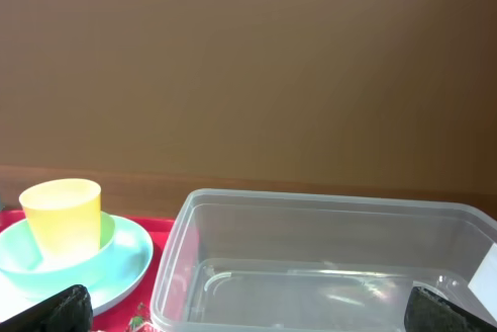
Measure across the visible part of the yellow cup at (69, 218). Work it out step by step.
Actual size ≈ 7.2 cm
Endpoints: (32, 233), (100, 206)
Apparent size = √((100 - 32)² + (233 - 206)²) = 73 px
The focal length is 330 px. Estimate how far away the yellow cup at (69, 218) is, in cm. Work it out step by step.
Depth = focal length · actual size / apparent size = 330 · 7.2 / 73 = 32.5 cm
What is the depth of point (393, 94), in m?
0.56
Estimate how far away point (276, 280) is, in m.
0.36
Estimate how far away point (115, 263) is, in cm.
34.7
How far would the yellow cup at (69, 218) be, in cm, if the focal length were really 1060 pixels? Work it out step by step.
Depth = focal length · actual size / apparent size = 1060 · 7.2 / 73 = 104.5 cm
